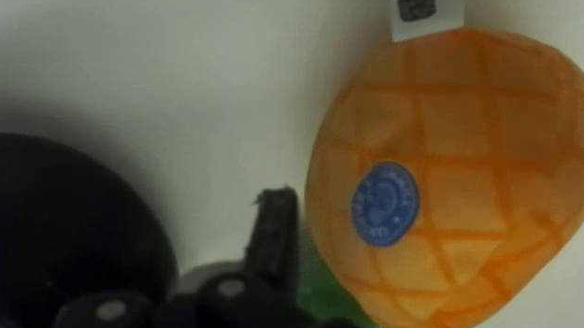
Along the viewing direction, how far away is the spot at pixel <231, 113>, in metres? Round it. 0.25m
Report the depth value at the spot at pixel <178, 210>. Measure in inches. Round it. 11in
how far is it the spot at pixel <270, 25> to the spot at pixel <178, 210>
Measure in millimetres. 84mm
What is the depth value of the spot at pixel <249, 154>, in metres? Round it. 0.26m
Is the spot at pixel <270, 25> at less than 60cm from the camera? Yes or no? Yes
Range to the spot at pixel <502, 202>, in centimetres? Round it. 16cm
